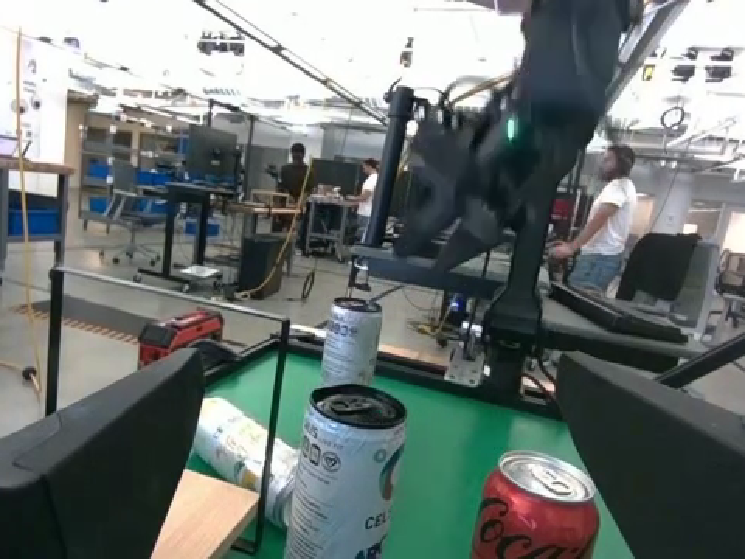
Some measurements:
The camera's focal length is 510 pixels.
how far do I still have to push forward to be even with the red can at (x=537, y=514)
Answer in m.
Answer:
Around 0.119 meters.
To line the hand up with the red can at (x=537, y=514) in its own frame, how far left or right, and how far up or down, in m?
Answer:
Right by 0.100 meters and down by 0.157 meters.
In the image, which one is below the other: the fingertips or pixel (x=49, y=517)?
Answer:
Pixel (x=49, y=517).
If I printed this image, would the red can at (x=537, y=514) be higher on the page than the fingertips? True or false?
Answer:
False.
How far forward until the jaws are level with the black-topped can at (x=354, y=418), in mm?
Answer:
Around 126 millimeters.
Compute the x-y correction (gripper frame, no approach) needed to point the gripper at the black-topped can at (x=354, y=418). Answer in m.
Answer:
Left by 0.001 meters and down by 0.099 meters.
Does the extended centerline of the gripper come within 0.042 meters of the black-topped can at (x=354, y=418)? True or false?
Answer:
False.
